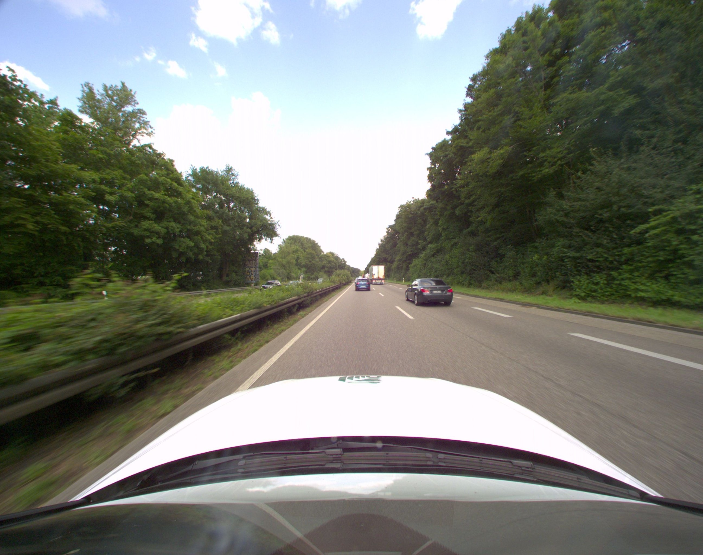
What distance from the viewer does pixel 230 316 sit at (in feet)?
17.9

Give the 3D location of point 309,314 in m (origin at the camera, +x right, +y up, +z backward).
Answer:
(-1.94, -1.58, -10.88)

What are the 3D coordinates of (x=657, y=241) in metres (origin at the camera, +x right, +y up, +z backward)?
(11.17, 1.25, -9.76)

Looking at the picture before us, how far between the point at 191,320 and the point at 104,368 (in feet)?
2.98

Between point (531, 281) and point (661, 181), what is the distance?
8860 mm

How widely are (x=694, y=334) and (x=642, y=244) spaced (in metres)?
6.03

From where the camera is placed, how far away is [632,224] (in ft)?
37.4

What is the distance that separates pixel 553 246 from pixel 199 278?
3754cm

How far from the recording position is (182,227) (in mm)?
24111

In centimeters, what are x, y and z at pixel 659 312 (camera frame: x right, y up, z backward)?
(940, -112, -815)

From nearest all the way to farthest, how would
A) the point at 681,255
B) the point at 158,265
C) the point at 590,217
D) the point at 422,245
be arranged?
the point at 681,255 < the point at 590,217 < the point at 158,265 < the point at 422,245

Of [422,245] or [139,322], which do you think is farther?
[422,245]

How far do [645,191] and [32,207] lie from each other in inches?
1198

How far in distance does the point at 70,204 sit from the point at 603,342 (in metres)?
25.4

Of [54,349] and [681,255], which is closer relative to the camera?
[54,349]

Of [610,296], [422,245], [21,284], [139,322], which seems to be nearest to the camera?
[139,322]

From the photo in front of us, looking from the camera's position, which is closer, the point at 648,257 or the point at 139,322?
the point at 139,322

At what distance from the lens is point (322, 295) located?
65.7 ft

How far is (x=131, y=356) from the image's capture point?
307 centimetres

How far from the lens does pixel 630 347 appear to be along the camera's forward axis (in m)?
5.42

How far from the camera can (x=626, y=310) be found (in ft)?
30.0

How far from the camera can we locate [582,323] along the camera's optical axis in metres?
8.06

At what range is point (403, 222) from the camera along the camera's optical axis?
64872 millimetres
